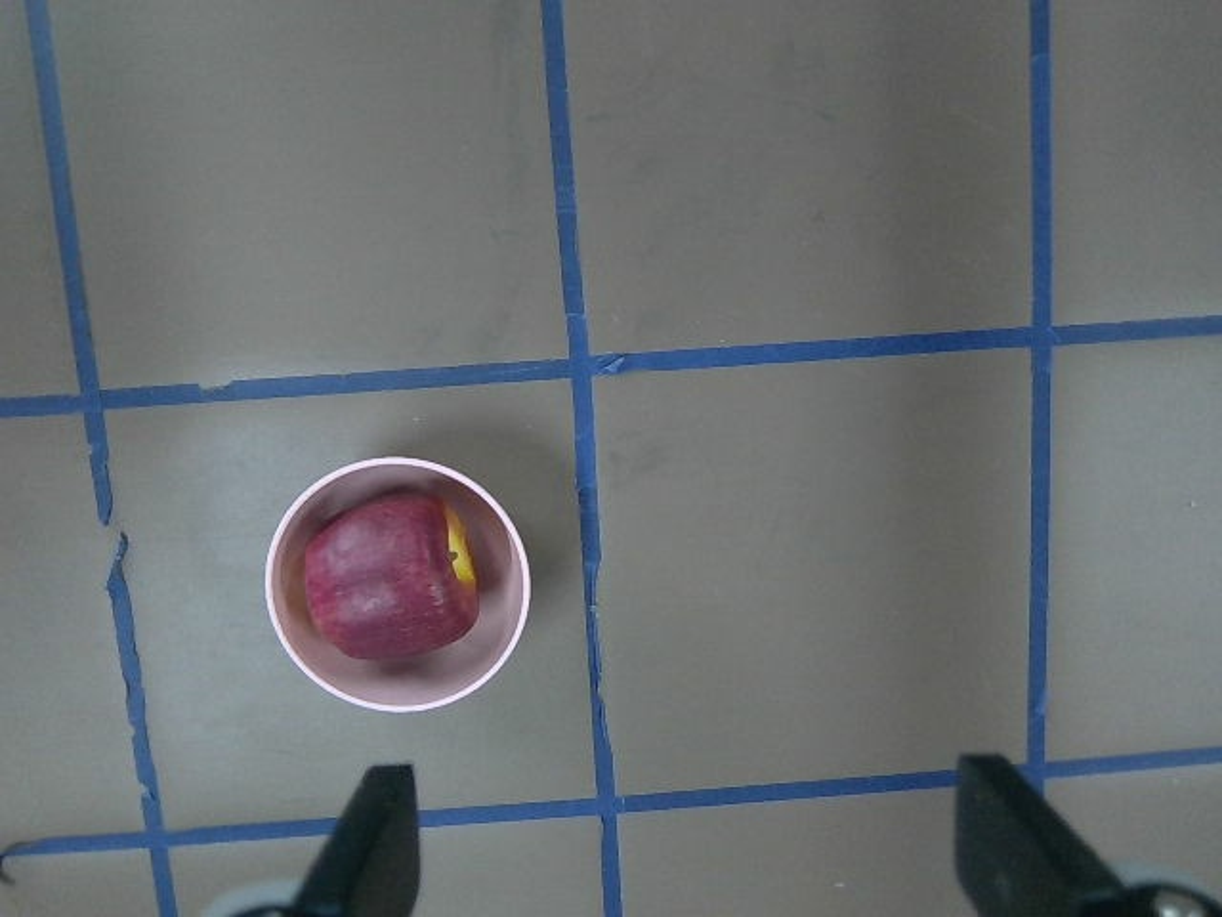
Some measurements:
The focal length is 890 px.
Input: How wide does the apple measure? Answer in inches.
Output: 2.9 inches
Input: Estimate how far from the lens the apple is. Answer in inches.
Output: 15.5 inches
